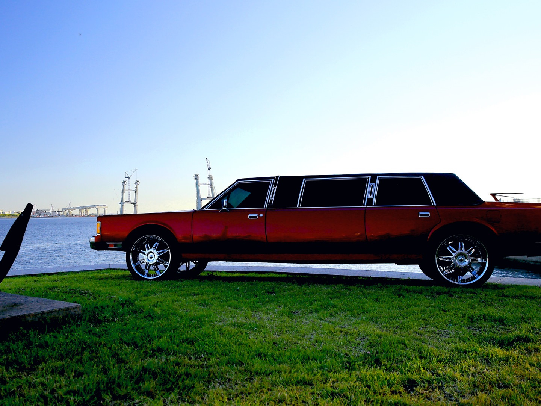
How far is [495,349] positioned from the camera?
3726 mm

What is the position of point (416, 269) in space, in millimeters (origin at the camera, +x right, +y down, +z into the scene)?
(4567, 2104, 14604)

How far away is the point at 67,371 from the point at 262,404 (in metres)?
1.37

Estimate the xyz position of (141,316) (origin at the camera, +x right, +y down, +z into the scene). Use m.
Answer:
(-1.34, 1.18, 4.59)

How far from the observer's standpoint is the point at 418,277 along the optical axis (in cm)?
858

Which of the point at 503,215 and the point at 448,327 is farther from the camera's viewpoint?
the point at 503,215

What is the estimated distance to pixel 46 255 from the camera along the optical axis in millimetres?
28856

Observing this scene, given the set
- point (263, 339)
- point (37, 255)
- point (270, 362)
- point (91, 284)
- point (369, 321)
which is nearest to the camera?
point (270, 362)

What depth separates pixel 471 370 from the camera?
325 centimetres

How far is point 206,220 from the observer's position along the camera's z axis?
26.4 ft

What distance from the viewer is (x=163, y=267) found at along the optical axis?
826 cm

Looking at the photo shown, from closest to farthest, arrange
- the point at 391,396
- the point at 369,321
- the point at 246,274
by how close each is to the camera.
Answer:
the point at 391,396 → the point at 369,321 → the point at 246,274

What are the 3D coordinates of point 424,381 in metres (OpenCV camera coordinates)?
(1.00, 1.16, 3.04)

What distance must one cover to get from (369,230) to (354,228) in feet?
0.75

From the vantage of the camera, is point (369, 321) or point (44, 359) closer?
point (44, 359)

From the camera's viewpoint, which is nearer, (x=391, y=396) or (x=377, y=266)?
(x=391, y=396)

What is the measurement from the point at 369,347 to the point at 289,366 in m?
0.86

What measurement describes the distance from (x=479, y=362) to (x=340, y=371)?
109cm

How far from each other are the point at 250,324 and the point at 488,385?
211cm

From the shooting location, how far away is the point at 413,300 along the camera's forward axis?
5.95 m

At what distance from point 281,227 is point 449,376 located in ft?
15.8

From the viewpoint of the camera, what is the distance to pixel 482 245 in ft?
24.4

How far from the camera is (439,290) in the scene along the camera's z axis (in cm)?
695
